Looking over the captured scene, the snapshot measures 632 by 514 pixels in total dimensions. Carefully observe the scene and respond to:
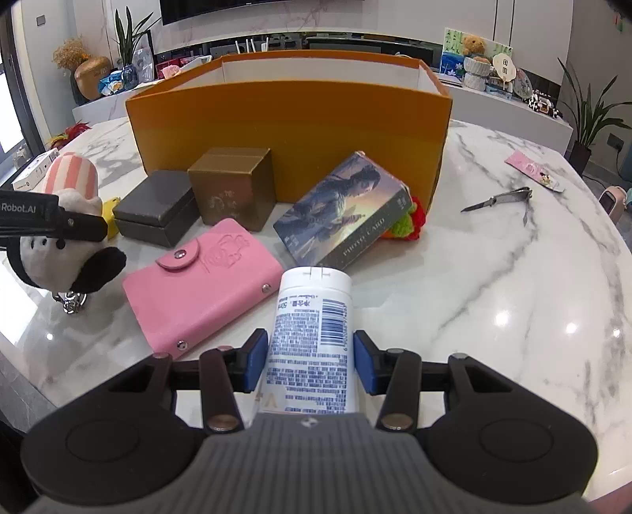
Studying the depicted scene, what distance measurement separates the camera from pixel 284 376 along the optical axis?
117mm

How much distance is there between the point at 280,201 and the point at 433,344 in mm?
178

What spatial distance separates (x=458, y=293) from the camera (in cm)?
19.8

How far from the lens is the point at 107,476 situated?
3.3 centimetres

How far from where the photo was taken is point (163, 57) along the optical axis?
1.464 metres

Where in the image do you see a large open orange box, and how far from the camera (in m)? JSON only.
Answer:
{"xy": [292, 134], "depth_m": 0.215}

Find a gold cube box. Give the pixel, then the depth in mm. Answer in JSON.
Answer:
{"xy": [233, 190], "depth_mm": 217}

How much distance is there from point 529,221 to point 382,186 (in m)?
0.205

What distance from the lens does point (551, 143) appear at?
3.495ft

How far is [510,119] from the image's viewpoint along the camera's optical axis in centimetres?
108.7

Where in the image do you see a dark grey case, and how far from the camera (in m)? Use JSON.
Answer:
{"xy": [158, 210], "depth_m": 0.220}

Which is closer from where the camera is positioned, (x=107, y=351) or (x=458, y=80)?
(x=107, y=351)

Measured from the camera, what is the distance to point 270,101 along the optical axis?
19.8cm

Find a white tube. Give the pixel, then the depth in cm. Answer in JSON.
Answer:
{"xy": [311, 328], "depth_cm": 13.0}

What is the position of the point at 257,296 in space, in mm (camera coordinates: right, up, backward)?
(-34, -20, -188)

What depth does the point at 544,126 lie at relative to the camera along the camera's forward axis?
102.2 centimetres

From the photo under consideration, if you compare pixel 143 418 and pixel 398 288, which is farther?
pixel 398 288

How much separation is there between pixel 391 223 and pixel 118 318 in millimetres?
211

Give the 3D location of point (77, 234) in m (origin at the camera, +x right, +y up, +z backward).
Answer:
(-0.146, 0.020, -0.142)

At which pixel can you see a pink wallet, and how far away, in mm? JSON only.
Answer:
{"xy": [205, 285], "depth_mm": 183}

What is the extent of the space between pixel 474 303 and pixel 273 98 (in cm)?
21.2

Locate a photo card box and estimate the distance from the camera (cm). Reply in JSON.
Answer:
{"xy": [347, 213], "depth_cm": 19.0}
